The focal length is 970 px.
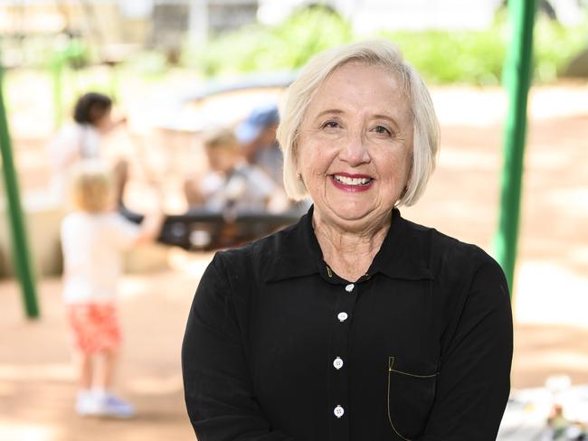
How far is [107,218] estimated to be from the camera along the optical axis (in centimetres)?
508

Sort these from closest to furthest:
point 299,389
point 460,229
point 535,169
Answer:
point 299,389
point 460,229
point 535,169

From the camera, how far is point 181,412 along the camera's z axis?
531cm

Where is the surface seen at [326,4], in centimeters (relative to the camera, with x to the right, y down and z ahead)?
(52, -348, 1565)

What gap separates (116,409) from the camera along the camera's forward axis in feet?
16.9

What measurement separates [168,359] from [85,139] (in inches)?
93.6

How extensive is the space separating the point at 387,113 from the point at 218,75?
1940cm

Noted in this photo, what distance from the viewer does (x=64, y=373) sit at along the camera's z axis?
5980mm

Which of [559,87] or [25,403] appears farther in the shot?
[559,87]

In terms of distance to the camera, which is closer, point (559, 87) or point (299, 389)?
point (299, 389)

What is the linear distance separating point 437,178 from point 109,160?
5.53 meters

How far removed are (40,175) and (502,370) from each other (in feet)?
41.1

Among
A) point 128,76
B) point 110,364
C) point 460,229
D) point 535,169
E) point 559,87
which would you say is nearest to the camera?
point 110,364

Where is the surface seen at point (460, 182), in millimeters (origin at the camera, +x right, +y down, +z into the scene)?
(2164, -487, 12570)

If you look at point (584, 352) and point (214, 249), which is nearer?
point (584, 352)

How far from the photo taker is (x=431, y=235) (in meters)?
1.90

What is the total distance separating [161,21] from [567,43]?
12496 mm

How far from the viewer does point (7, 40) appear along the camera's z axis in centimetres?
2248

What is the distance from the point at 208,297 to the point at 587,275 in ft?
23.1

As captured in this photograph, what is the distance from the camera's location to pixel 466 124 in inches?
617

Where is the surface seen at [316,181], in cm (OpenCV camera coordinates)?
(4, -8, 186)

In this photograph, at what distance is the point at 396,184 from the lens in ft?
6.02

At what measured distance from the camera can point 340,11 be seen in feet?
64.7
